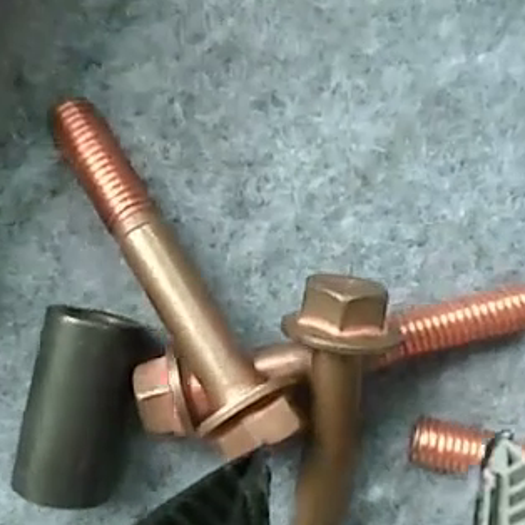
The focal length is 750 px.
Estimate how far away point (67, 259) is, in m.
0.146
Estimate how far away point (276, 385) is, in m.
0.127
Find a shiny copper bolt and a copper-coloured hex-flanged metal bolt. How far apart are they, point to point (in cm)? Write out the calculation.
Shiny copper bolt: pixel (343, 325), depth ≈ 11.8 cm
Copper-coloured hex-flanged metal bolt: pixel (253, 415), depth ≈ 12.6 cm
Gap across the image ≈ 2.1 cm
Depth gap = 12.6 - 11.8 = 0.8 cm
Straight-line distance = √(gap across the image² + depth gap²) = √(2.1² + 0.8²) = 2.2 cm
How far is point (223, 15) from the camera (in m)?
0.140
